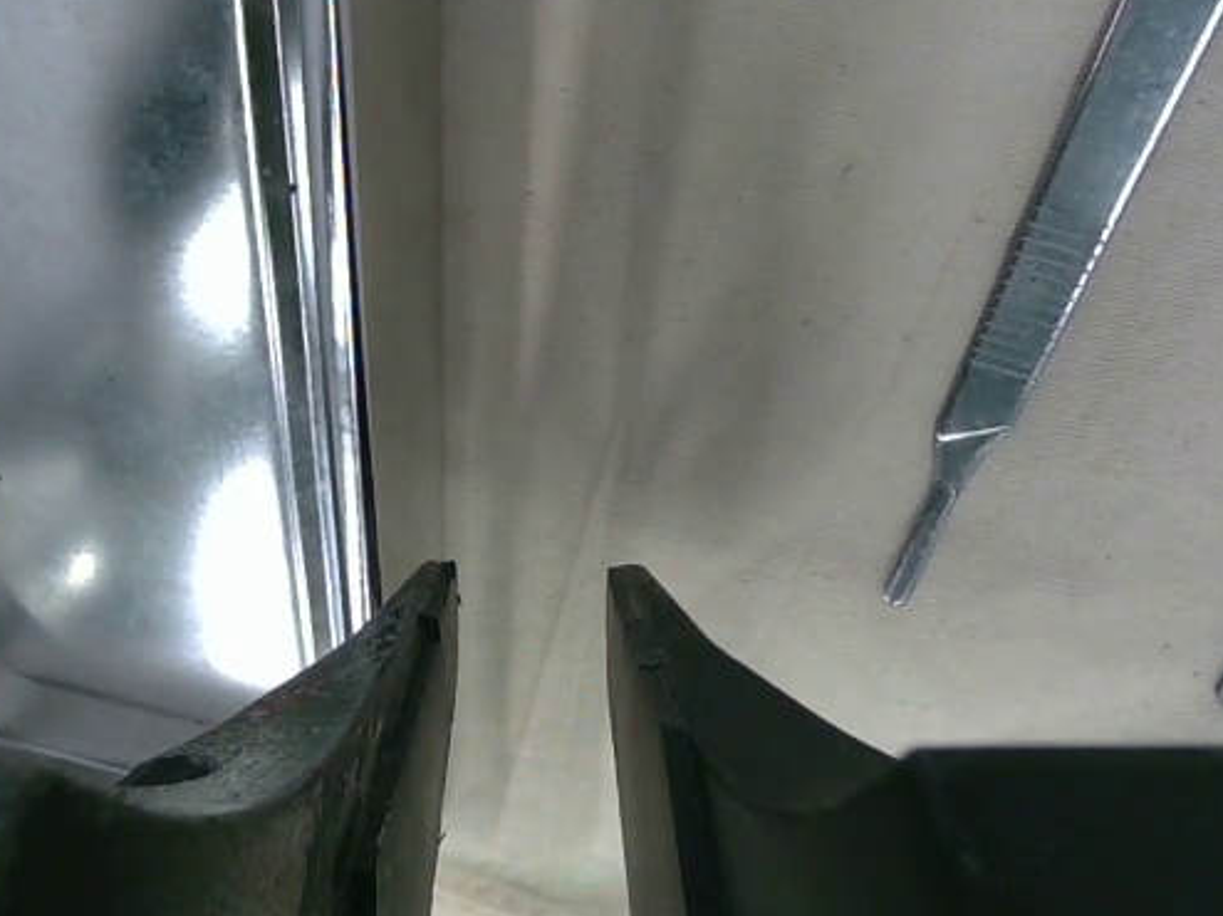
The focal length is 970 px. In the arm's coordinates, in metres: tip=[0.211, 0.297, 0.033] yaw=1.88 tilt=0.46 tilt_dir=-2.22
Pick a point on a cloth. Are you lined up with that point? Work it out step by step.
Cloth: pixel (761, 80)
Spot straight below the gripper: (563, 523)
Offset right in the picture ≈ 0.025 m
Offset up in the picture ≈ 0.072 m
Picture right, in the arm's axes = (cos(yaw), sin(yaw)) = (cos(1.88), sin(1.88)) = (-0.304, 0.953)
Picture up, in the arm's axes = (-sin(yaw), cos(yaw)) = (-0.953, -0.304)
Move = offset right × picture right + offset up × picture up = 0.025 × (-0.304, 0.953) + 0.072 × (-0.953, -0.304) = (-0.076, 0.002) m
Goal = tip + move = (0.211, 0.297) + (-0.076, 0.002) = (0.135, 0.299) m
Length of the move = √((-0.076)² + 0.002²) = 0.076 m
Lined up (within 0.02 m)? 0.076 ≥ 0.02, so no
